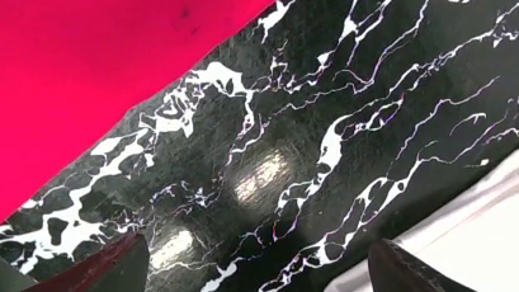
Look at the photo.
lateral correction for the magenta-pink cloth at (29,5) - Left
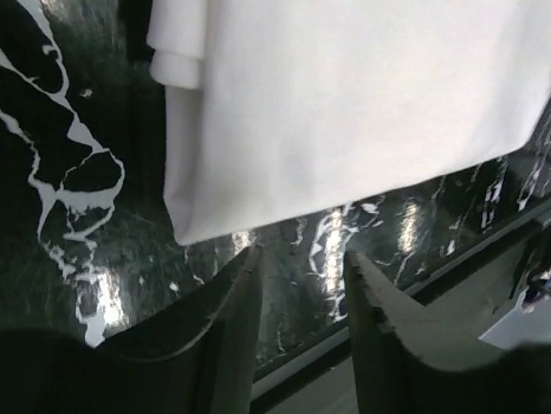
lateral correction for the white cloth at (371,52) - Right
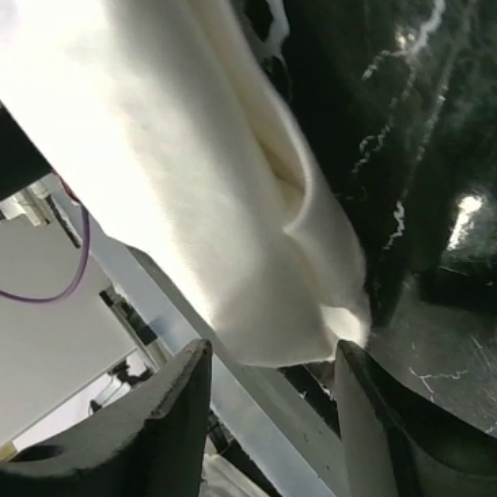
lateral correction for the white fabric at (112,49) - Left
